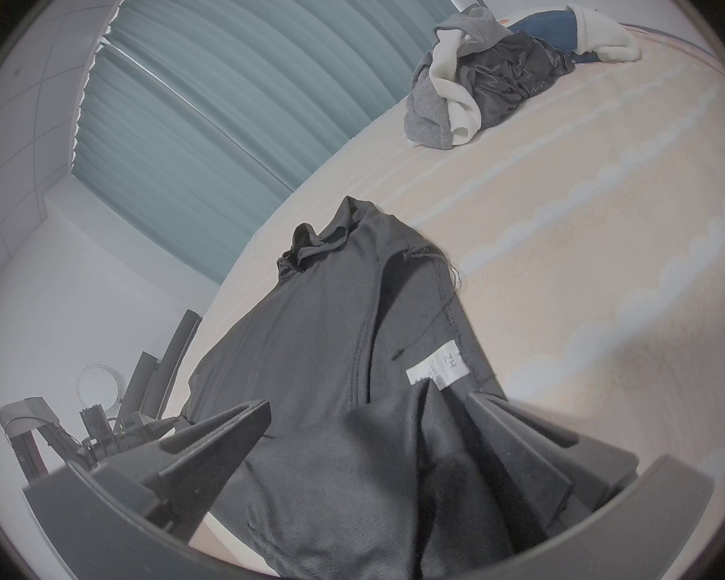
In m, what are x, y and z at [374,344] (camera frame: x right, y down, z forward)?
(0.008, 0.037, 0.143)

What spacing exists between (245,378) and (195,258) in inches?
99.45

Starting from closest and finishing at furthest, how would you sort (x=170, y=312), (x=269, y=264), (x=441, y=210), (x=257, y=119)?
(x=441, y=210), (x=269, y=264), (x=257, y=119), (x=170, y=312)

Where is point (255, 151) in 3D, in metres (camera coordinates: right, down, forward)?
(-0.782, -1.017, 1.312)

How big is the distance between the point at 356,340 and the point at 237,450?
10.3cm

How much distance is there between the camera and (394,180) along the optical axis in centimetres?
27.9

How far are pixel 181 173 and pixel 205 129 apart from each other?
467 millimetres

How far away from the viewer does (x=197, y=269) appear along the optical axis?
7.076 ft

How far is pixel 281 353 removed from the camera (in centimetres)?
21.7

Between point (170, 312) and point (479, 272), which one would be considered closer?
point (479, 272)

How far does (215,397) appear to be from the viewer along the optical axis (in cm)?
29.0

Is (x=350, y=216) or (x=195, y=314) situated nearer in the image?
(x=350, y=216)

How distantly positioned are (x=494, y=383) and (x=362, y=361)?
82 mm

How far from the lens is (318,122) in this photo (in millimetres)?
1200

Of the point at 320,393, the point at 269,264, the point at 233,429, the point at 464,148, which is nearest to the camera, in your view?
the point at 233,429

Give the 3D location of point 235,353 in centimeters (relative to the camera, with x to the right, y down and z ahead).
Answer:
(-21.2, 10.5, 31.9)

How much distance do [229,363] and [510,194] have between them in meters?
0.430

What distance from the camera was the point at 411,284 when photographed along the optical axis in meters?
0.149

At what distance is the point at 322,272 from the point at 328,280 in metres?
0.026

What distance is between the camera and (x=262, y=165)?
1394mm

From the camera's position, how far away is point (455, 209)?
16.4cm

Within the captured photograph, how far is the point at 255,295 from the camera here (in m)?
0.439

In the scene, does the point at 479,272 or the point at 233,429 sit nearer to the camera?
the point at 233,429
